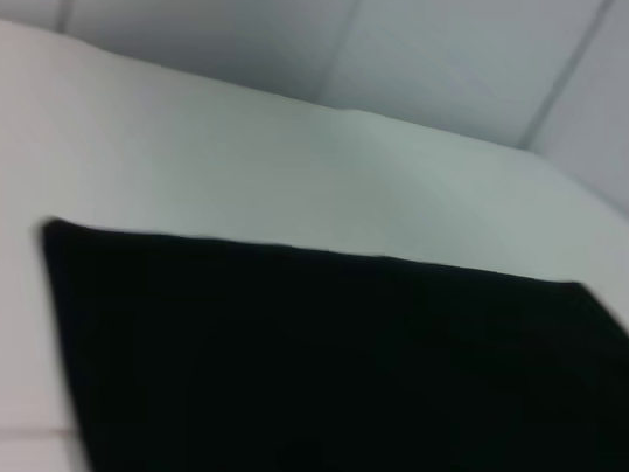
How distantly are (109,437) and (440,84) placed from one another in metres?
0.864

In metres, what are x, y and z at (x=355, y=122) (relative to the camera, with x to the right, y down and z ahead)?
(0.054, -0.152, 0.944)

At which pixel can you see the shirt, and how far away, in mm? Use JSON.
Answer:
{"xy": [346, 380], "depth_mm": 430}

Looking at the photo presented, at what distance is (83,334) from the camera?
1.224ft

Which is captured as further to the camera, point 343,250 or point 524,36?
point 524,36

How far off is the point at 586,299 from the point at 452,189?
21.6cm

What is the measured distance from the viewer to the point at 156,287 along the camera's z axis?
43.5 centimetres

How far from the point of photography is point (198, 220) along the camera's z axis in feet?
1.759

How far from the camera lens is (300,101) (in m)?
0.925

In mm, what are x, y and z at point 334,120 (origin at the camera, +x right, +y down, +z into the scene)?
(25, -147, 906)

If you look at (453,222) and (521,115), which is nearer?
(453,222)

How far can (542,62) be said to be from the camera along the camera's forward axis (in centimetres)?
112.1

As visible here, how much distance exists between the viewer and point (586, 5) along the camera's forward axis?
108.5 centimetres

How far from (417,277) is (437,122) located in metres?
0.568

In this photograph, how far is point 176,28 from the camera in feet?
2.811

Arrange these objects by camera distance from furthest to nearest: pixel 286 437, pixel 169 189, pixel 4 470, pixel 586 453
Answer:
pixel 169 189, pixel 586 453, pixel 286 437, pixel 4 470

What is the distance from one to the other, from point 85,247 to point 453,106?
783 millimetres

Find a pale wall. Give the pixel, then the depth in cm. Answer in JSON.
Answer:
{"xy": [404, 28], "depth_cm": 99.0}

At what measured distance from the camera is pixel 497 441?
438 millimetres
